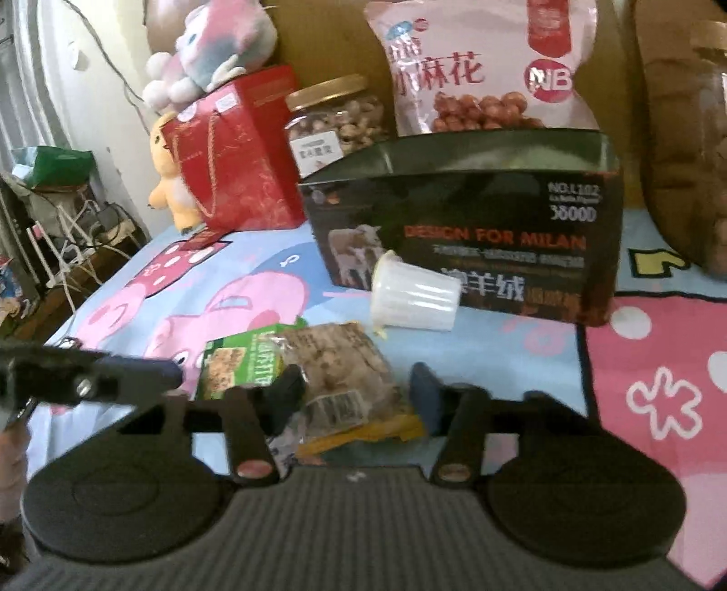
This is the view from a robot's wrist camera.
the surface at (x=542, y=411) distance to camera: 7.4 cm.
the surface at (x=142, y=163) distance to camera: 64.1 cm.
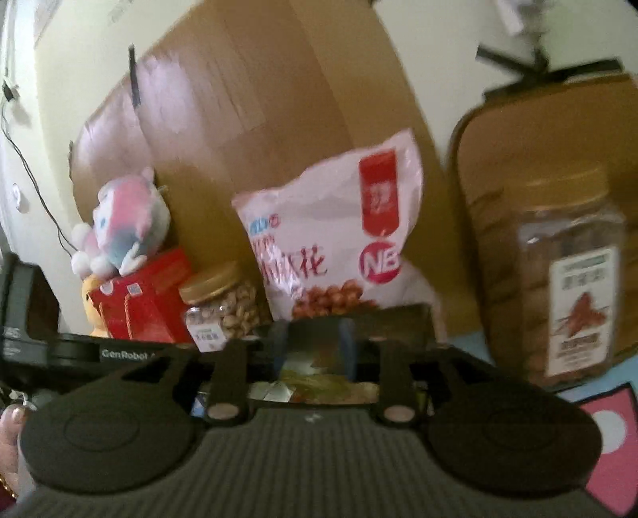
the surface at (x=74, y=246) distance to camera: 62.7 cm.
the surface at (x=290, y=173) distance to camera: 35.4 cm.
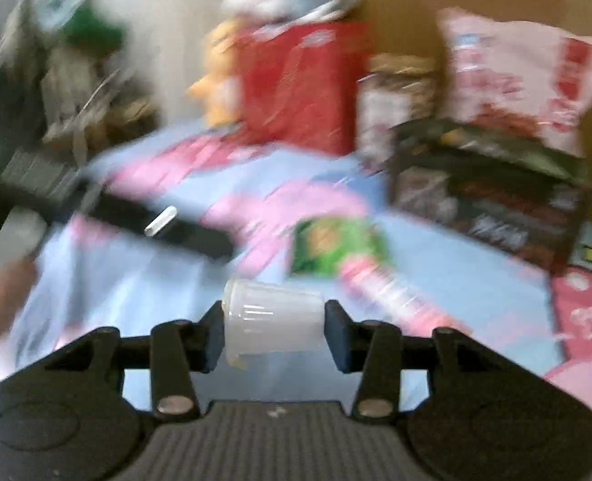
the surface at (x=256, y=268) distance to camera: 26.1 cm.
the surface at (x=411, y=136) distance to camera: 28.7 cm.
